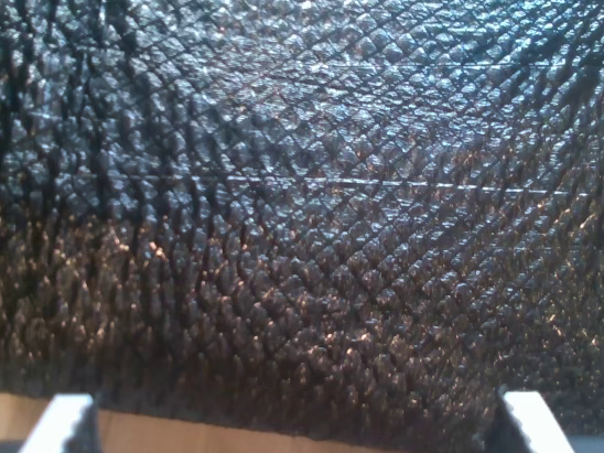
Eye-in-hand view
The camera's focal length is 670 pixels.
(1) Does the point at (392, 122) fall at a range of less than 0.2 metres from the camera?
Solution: no
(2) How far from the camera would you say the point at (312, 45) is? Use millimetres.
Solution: 285 millimetres
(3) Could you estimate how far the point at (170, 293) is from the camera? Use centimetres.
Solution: 23.5 centimetres
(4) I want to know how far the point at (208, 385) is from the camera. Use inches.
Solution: 9.2 inches
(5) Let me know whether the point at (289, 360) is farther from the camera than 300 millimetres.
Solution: no
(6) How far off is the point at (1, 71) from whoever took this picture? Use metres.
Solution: 0.249 metres
